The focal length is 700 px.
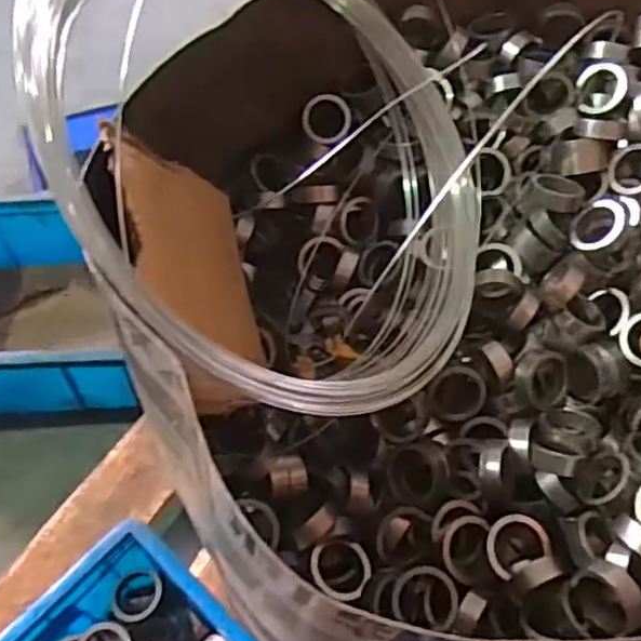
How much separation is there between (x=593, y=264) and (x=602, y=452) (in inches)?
6.00

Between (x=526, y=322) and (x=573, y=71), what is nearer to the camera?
(x=526, y=322)

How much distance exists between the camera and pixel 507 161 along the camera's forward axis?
61.6 cm

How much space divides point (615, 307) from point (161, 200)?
36.5 cm

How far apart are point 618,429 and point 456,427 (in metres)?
0.128

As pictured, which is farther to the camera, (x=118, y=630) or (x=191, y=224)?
(x=118, y=630)

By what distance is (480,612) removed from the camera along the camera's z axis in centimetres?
48.0

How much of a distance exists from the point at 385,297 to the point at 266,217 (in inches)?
5.12

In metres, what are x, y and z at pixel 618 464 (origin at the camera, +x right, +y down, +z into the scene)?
(0.214, 0.102, 0.497)

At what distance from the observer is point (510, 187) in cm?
60.3

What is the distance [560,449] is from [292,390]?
0.205 metres

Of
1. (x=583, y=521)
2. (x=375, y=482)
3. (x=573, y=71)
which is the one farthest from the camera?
(x=573, y=71)

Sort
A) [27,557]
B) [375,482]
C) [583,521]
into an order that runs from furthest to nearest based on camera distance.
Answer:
[27,557] > [375,482] > [583,521]

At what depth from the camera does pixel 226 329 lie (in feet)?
1.734

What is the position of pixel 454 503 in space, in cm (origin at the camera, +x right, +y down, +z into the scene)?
(10.0, 13.3, 52.0)

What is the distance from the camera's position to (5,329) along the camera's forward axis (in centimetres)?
105.7

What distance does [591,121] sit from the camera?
1.853 ft

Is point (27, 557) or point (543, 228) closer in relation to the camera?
point (543, 228)

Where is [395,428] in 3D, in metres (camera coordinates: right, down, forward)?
(0.059, 0.082, 0.542)

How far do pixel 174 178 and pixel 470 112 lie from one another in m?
0.296

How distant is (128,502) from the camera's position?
79.2 centimetres

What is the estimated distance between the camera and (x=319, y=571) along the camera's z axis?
50.0 centimetres

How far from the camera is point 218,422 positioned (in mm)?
509
